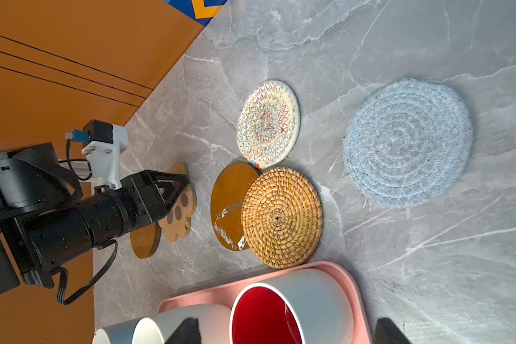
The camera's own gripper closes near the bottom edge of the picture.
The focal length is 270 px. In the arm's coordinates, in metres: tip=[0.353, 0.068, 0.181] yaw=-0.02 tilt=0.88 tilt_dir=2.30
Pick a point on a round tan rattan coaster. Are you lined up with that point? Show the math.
Round tan rattan coaster: pixel (282, 220)
Spot straight below the gripper: (415, 264)
Error right in the image ≈ -0.135 m
Error up in the image ≈ 0.034 m
Image right, in the arm's axes = (cos(yaw), sin(yaw)) = (cos(-0.02), sin(-0.02)) = (1.000, -0.020)
Image up, in the arm's axes = (-sin(yaw), cos(yaw)) = (0.020, 1.000)
Move = error right × image right + error up × image up = -0.135 × (1.000, -0.020) + 0.034 × (0.020, 1.000) = (-0.134, 0.037) m
New position = tip + move = (0.353, 0.068) + (-0.134, 0.037) = (0.219, 0.105) m
Distance to move = √((-0.134)² + 0.037²) = 0.139 m
Lined up (within 0.02 m)? 0.139 ≥ 0.02, so no
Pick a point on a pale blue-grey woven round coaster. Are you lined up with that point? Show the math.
Pale blue-grey woven round coaster: pixel (407, 142)
Spot straight below the gripper: (415, 264)
Error right in the image ≈ 0.002 m
Error up in the image ≈ 0.097 m
Image right, in the arm's axes = (cos(yaw), sin(yaw)) = (cos(-0.02), sin(-0.02)) = (1.000, -0.020)
Image up, in the arm's axes = (-sin(yaw), cos(yaw)) = (0.020, 1.000)
Move = error right × image right + error up × image up = 0.002 × (1.000, -0.020) + 0.097 × (0.020, 1.000) = (0.004, 0.097) m
New position = tip + move = (0.353, 0.068) + (0.004, 0.097) = (0.357, 0.165) m
Distance to move = √(0.004² + 0.097²) = 0.097 m
Lined up (within 0.02 m)? 0.097 ≥ 0.02, so no
